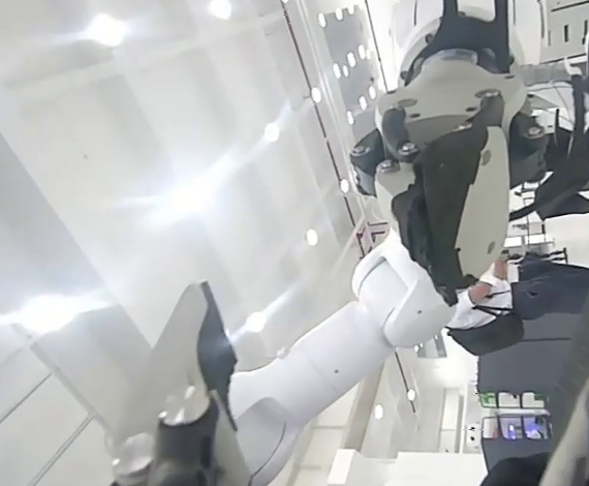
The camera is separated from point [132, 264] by 192.1 inches.
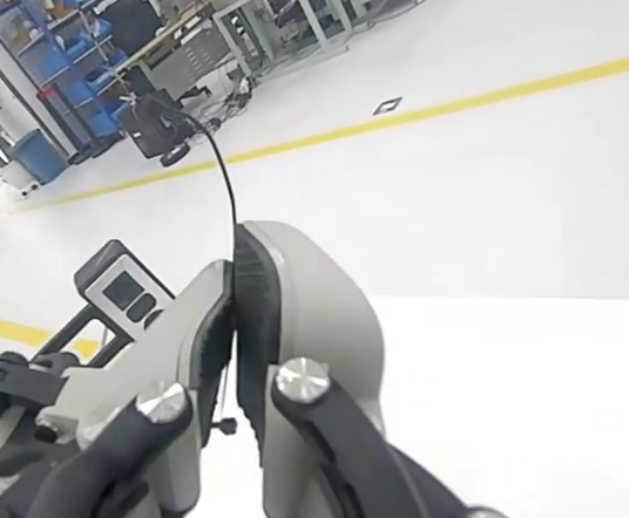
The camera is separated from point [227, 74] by 162.6 inches.
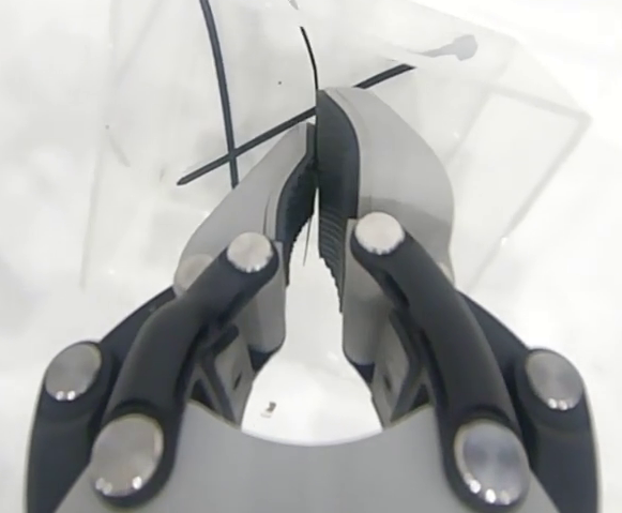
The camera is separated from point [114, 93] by 5.5 inches.
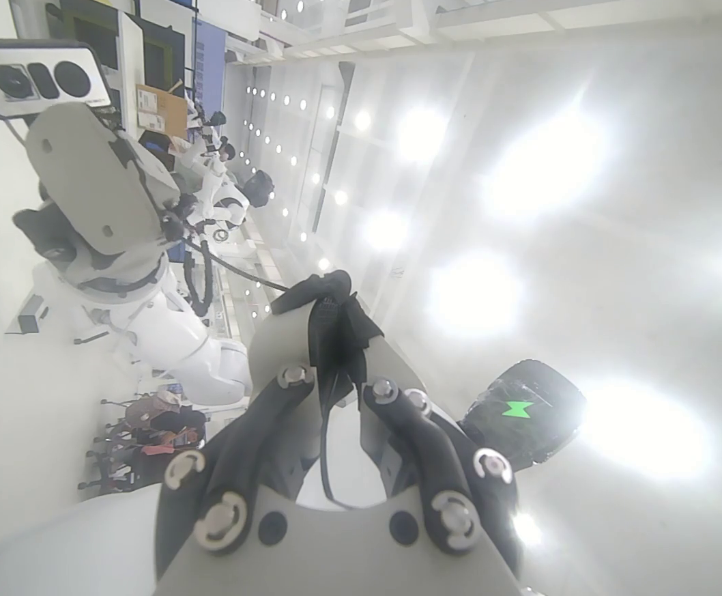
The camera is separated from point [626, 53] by 98.8 inches.
